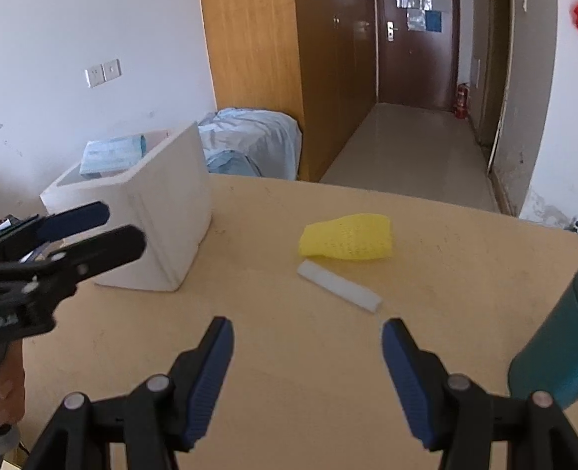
What's the as-the-crow-flies distance from the spot at 350,27 to the spot at 314,162, in cm? Round it.
131 cm
the spot at 437,81 further from lens than the spot at 161,344
Yes
In the actual world, the spot at 244,460 is how far from the spot at 61,369, in cm? Round it.
25 cm
How far back from the lens is the spot at 199,99, in cm? Round it.
159 cm
what is distance of the spot at 350,27 to the camera
I need it in cm. Round it.
206 cm
Which is closest to the camera between the spot at 244,460 and the spot at 314,162?
The spot at 244,460
Please tell me the depth of the spot at 61,369 as seen from the camera. I need it in cm. Round it.
26 cm
